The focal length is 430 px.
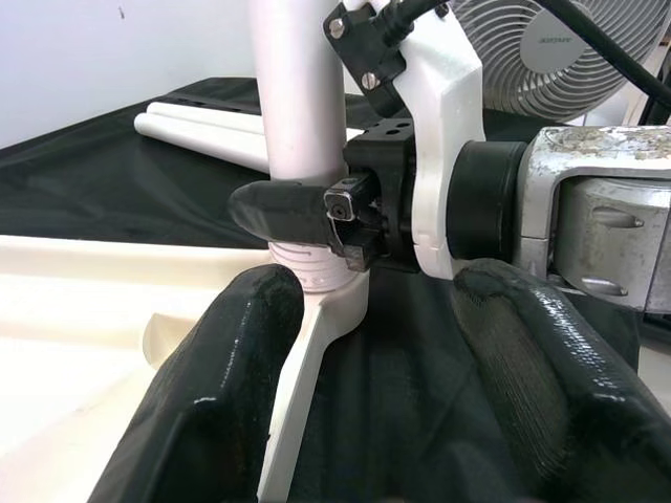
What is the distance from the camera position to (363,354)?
21.9cm

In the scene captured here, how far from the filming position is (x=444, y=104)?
0.13 m

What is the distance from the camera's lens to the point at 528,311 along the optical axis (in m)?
0.07

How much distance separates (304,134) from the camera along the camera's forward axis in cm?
16.2

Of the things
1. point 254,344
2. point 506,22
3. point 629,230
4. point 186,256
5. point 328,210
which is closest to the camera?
point 254,344

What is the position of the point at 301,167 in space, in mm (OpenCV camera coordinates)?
(-15, -32, 169)

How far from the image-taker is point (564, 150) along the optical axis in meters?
0.12

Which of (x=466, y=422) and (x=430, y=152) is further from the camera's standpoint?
(x=466, y=422)

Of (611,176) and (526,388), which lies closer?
(526,388)

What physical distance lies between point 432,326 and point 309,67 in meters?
0.14

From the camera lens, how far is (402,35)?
118mm

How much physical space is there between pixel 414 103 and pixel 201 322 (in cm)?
9.2

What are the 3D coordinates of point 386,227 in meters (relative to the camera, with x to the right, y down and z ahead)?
(0.017, -0.008, 0.155)

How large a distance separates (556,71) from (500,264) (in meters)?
0.47

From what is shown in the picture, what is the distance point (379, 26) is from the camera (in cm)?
11.9

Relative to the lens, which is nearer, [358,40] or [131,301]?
[358,40]

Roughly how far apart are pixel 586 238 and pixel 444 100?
56 mm

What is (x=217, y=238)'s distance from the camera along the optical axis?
0.29 m

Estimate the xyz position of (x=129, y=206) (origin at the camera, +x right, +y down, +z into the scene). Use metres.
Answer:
(-0.171, -0.035, 0.350)

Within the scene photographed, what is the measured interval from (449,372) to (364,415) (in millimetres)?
46

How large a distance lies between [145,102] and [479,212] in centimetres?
56.2

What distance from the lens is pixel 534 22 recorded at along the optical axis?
43.9 centimetres

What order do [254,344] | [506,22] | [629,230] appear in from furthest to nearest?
[506,22] → [629,230] → [254,344]
